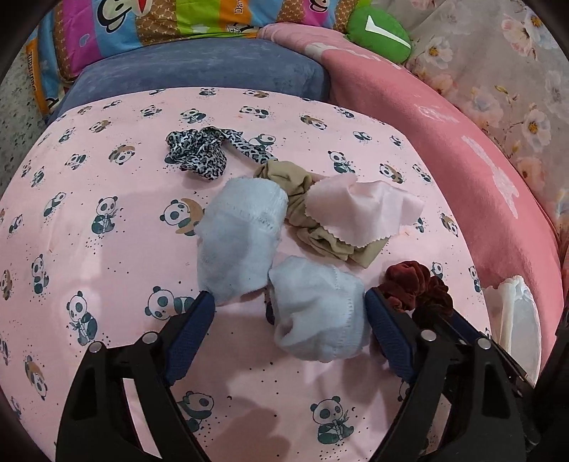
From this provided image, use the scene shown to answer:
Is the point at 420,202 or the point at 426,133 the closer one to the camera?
the point at 420,202

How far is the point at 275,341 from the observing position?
115 mm

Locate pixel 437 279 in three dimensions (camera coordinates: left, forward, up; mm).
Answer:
(-121, 147, -38)

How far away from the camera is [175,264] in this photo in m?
0.126

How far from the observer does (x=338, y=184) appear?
114 mm

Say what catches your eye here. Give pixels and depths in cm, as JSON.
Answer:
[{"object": "panda-print cloth", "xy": [107, 249], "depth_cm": 11.5}, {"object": "crumpled pale-blue sock", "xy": [317, 313], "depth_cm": 9.6}]

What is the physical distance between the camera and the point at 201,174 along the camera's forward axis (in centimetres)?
14.5

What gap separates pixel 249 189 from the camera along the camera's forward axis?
0.102m

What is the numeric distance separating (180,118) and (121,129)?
0.078 meters

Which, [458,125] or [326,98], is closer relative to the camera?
[458,125]

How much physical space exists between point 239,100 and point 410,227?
0.840 feet

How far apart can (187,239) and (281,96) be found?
0.257 metres

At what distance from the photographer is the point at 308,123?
9.69 inches

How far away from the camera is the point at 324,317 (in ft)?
0.312

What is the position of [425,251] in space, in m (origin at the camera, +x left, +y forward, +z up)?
(-0.133, 0.185, -0.018)

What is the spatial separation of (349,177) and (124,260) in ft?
0.512

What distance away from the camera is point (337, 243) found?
13.0cm

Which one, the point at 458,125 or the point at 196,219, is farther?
the point at 458,125
